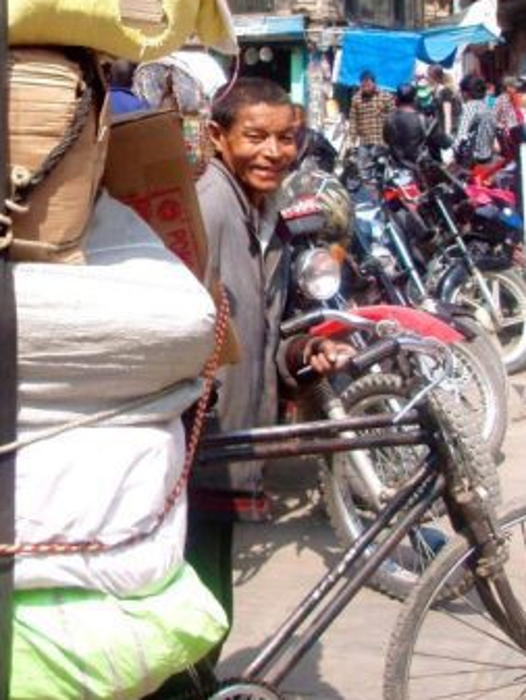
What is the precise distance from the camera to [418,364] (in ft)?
11.1

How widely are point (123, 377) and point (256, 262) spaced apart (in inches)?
49.9

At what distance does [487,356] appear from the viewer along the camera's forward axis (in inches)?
251

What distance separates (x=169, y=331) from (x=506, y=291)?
6518 millimetres

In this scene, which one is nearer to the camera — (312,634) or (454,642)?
(312,634)

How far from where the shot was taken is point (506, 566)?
10.8ft

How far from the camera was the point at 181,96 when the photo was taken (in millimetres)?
7449

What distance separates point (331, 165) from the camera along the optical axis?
31.9 feet

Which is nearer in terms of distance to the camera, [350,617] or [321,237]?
[350,617]

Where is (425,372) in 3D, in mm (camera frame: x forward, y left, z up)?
(3356, -353, -48)

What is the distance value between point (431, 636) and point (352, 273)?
12.3ft

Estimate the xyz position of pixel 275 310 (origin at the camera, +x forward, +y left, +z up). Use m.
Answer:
(3.89, -0.03, 0.10)

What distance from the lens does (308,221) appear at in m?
5.66

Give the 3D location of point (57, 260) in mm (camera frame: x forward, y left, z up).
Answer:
(2428, 332, 144)

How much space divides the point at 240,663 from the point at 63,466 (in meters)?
1.44

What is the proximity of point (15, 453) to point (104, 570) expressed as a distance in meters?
0.24

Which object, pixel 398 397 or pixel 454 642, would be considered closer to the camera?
pixel 454 642

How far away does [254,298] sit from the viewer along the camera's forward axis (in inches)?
143

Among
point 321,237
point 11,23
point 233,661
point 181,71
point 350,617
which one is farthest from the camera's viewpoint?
point 181,71

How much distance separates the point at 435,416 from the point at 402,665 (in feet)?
1.65

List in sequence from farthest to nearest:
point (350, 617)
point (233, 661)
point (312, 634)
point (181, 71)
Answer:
point (181, 71)
point (350, 617)
point (233, 661)
point (312, 634)

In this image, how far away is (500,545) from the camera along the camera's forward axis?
126 inches

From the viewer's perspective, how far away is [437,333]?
12.9 feet
